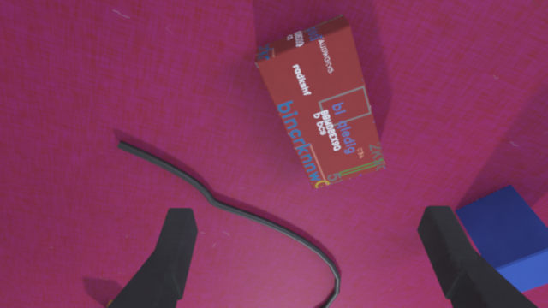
What's the depth to the surface at [540, 97]? It's roughly 21.0 centimeters from the lens.
In three-dimensional space, how far apart are the surface at [373, 3] and the surface at [503, 109]? My estimate is 11.6 centimeters.
For the log: distance between the block at [509, 237] and the box at [323, 101]? That's roughly 16.9 centimeters.
How much is the distance from the surface at [201, 175] to the surface at [486, 32]? Around 20.3 centimeters.
Under 41 centimeters from the camera, the surface at [373, 3]? (yes/no) Yes.
Camera-to-box at [323, 101] range? Looks like 18.7 centimeters.
Check which of the surface at [486, 32] and the surface at [201, 175] is farther from the camera. It would be the surface at [201, 175].
